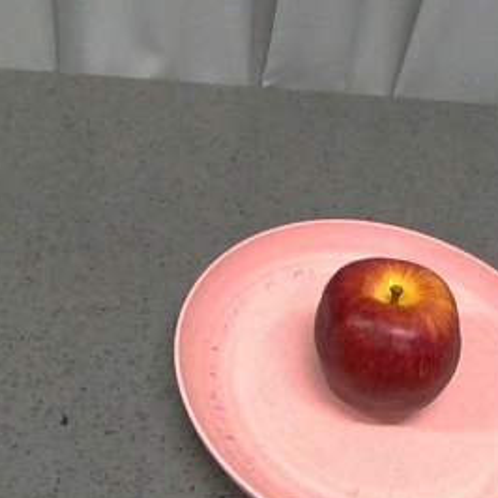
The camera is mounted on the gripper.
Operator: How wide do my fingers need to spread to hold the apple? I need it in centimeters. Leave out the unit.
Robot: 7
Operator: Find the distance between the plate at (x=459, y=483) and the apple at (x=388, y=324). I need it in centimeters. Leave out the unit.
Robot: 9
